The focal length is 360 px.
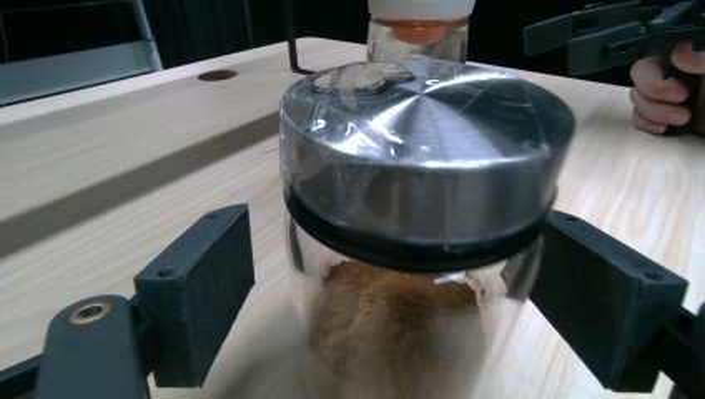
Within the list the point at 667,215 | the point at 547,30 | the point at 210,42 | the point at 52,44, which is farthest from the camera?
the point at 210,42

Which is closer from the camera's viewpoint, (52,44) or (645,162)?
(645,162)

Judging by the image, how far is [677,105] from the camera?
263mm

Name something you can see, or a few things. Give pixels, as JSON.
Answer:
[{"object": "jar", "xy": [419, 225]}]

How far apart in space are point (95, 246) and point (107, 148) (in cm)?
12.6

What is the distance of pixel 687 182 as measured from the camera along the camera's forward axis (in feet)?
0.744

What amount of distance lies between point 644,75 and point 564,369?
0.811 ft

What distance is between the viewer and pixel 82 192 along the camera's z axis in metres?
0.236

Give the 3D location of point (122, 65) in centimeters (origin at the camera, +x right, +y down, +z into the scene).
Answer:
(-101.7, -59.3, 157.9)

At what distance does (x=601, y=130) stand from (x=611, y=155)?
4.7 cm

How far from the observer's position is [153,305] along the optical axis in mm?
65

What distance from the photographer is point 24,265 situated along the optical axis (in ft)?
0.601

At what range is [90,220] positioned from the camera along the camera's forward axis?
21.1 centimetres

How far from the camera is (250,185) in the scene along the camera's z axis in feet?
0.781

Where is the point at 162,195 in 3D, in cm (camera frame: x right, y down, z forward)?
(-12.3, -0.3, 23.1)

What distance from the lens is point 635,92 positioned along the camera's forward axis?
11.17 inches

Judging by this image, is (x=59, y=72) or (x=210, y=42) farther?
(x=210, y=42)
